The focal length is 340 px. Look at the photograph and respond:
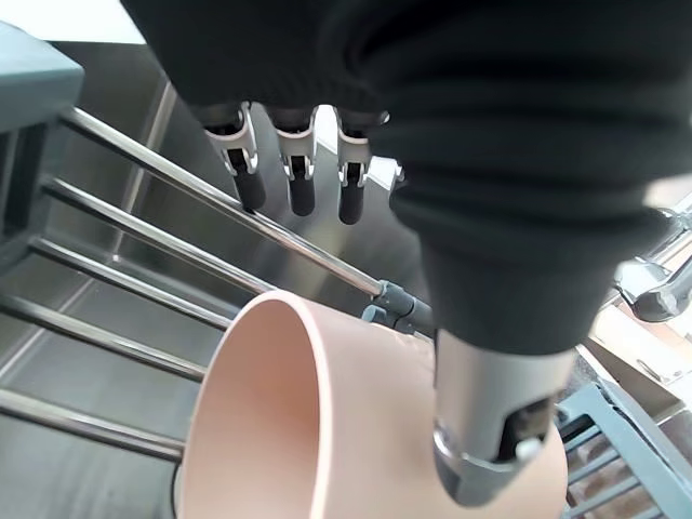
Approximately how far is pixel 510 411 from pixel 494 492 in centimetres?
3.0

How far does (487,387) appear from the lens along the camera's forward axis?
0.062m

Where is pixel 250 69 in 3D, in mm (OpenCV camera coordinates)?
(-24, -49, 80)

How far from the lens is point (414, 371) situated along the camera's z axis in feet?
0.377

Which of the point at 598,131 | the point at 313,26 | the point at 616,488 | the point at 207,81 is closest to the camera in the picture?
the point at 598,131

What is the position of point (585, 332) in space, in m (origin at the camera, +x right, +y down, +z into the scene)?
(0.039, 0.009, 0.057)

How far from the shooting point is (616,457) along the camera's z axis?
0.218 metres

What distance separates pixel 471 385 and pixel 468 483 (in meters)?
0.030

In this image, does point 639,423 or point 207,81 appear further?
point 639,423

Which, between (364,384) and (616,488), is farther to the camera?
(616,488)

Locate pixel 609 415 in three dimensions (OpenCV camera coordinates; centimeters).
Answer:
(17.7, 9.5, 23.5)

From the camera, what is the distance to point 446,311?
6.1 cm

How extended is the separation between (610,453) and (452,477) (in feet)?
0.704

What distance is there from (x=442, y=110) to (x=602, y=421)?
275mm

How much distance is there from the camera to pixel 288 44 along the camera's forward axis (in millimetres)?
70

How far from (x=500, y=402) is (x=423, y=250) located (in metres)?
0.032

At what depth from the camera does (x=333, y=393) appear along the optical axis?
0.276ft

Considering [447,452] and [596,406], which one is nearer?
[447,452]

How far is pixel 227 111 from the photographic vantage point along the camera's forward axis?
0.397 feet

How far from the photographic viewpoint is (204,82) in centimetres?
8.7

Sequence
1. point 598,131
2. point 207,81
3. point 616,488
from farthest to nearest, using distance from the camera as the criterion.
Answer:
1. point 616,488
2. point 207,81
3. point 598,131

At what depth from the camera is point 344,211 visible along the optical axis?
0.177 metres
